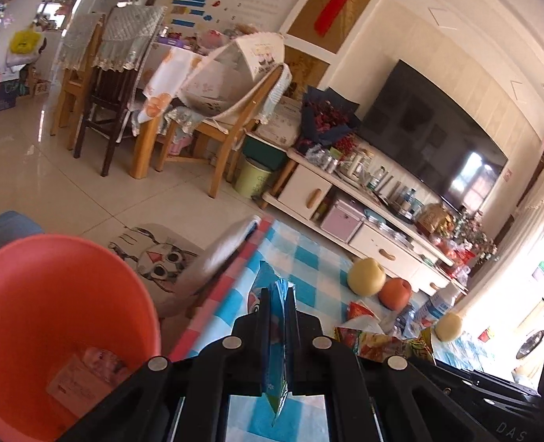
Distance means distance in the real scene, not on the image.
- I want to know how far the spot at 232,69 is from the spot at 322,310.
- Roughly 131 centimeters in a straight line.
- Is it the spot at 177,147 or the spot at 156,217 that's farther from the camera?
- My answer is the spot at 177,147.
- what depth is the spot at 207,95 at
- 124 centimeters or so.
- Can you tell how much farther the camera is from the spot at 349,184 than from the spot at 322,310?
- Close to 113 centimeters.
- If I'm looking through this camera, how far away is the spot at 362,49?
- Estimated at 134 centimeters.
